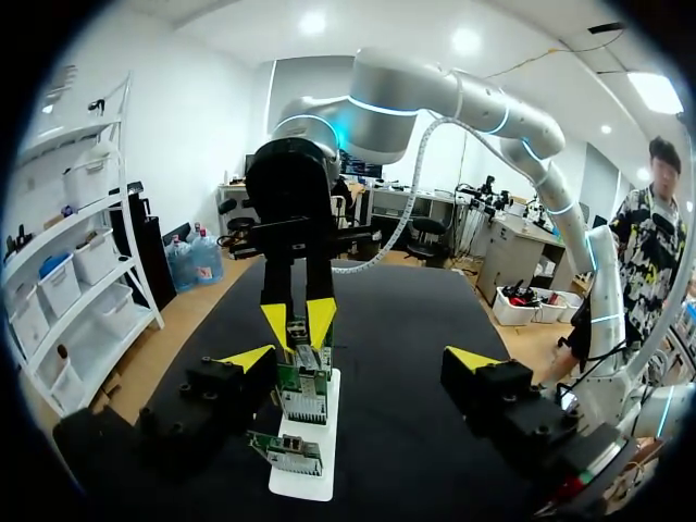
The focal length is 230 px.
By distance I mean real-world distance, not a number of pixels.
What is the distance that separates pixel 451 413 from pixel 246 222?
2.430 metres

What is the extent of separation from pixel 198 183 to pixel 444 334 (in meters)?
2.656

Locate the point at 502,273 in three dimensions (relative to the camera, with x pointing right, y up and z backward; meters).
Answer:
(1.242, -0.065, -1.692)

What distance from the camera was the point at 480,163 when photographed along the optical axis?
2.578m

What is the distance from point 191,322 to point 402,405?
5.438 ft

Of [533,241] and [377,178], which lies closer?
[533,241]

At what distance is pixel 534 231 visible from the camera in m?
1.752

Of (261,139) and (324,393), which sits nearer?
(324,393)

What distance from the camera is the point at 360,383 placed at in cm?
34.5

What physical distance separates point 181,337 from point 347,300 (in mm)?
1403

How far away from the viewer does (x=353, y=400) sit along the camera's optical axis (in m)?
0.313

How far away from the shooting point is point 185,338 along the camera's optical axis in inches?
46.14

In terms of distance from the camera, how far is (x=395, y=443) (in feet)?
0.816

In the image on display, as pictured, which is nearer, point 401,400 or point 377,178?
point 401,400

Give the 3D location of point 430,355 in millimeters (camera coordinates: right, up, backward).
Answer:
(139, -174, -408)

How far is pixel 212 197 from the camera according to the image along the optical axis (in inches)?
88.30

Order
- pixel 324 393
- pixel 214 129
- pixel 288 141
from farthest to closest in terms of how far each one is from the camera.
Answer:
pixel 214 129, pixel 324 393, pixel 288 141

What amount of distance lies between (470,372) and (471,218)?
2.933 meters

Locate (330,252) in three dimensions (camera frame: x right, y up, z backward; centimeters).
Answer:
(-2.6, 1.2, -20.4)

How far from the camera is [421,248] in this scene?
206.7cm

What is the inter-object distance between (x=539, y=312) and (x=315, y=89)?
11.789 ft

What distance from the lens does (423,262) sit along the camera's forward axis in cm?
240.5

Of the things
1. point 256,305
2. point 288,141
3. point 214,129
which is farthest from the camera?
point 214,129
